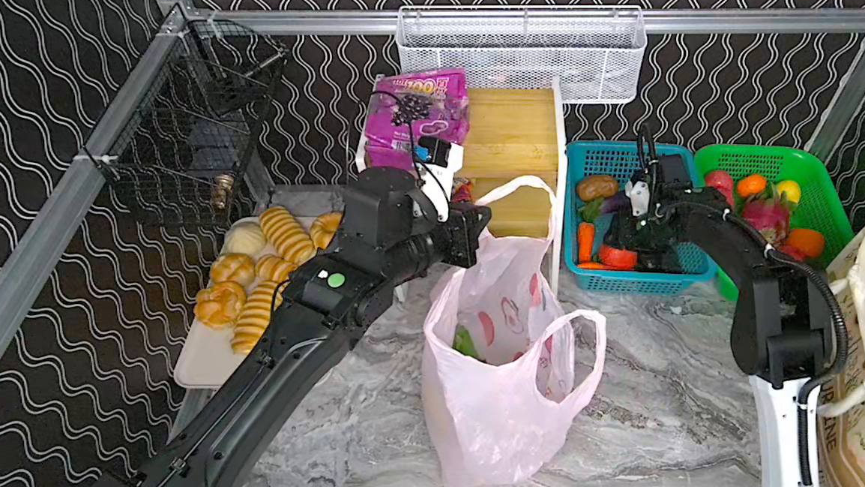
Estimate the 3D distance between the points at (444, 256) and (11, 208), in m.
0.484
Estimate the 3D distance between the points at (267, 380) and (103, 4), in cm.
65.4
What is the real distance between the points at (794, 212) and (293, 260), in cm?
102.8
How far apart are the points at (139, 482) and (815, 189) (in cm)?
119.9
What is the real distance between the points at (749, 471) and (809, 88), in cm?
71.4
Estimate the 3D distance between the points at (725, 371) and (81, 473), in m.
0.966
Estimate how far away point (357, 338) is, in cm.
53.5
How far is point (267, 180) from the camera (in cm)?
123.7
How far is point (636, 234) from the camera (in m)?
0.967
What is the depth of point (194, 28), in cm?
92.9
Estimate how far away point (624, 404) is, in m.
0.928
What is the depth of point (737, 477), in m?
0.855
